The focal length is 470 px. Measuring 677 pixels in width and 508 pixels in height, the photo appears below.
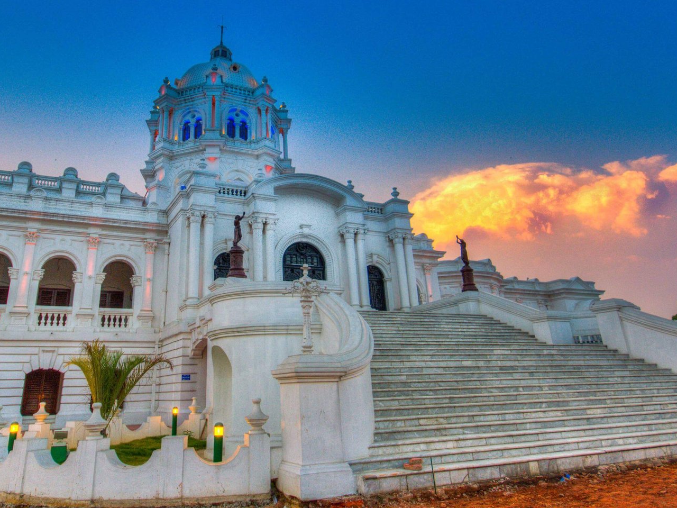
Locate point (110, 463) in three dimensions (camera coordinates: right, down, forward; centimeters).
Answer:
(-335, 308, 691)

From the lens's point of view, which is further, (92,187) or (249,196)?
(92,187)

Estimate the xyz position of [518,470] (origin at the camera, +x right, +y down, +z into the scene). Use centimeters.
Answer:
(286, 343, 737)

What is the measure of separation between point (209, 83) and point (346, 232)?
1842 cm

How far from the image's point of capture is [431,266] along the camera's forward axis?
30.4m

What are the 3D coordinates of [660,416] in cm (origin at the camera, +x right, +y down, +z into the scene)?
(696, 352, 1000)

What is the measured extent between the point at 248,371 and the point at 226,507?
464 centimetres

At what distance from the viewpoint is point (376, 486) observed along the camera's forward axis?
22.5 ft

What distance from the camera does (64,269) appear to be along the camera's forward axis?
23.6 meters

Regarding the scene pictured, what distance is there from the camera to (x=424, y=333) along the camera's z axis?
14329mm

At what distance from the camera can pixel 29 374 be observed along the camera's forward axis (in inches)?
767

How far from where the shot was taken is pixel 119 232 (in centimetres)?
2198

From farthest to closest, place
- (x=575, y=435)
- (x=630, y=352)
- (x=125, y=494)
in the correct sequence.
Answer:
(x=630, y=352), (x=575, y=435), (x=125, y=494)

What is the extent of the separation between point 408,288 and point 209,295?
38.5ft

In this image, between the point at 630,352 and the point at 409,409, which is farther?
the point at 630,352

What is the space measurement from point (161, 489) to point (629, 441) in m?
8.23

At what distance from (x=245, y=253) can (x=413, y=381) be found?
40.0 feet

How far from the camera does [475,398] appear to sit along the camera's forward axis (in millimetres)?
9949

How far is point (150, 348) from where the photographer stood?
67.5 ft

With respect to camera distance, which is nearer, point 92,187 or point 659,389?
point 659,389

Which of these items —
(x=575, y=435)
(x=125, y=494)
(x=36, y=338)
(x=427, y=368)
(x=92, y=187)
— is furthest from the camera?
(x=92, y=187)

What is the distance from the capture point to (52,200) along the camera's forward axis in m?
21.5

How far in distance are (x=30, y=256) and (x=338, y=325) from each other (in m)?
16.7
